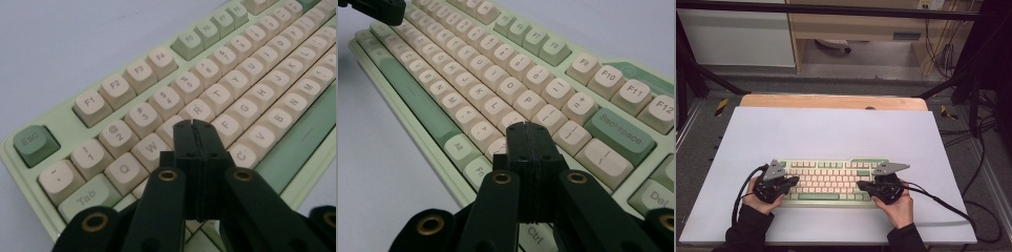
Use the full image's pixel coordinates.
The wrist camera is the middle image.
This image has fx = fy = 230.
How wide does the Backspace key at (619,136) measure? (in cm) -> 1.8
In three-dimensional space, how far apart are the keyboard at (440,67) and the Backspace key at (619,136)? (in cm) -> 14.7
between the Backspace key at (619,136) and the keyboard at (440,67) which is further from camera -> keyboard
